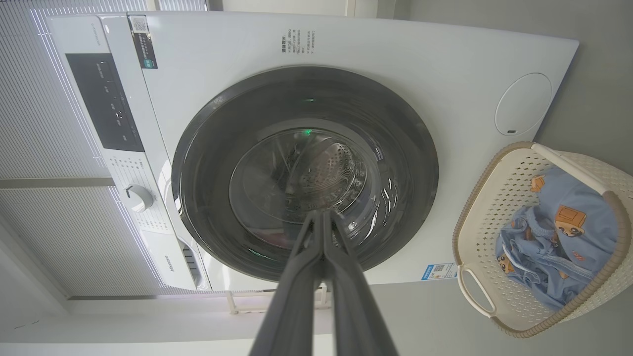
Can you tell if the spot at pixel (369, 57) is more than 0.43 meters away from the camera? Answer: no
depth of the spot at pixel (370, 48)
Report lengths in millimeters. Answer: 339 millimeters
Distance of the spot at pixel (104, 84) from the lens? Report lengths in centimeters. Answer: 34.1 centimeters
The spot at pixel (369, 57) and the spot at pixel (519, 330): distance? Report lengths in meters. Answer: 0.474 meters
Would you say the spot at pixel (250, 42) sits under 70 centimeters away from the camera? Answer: yes
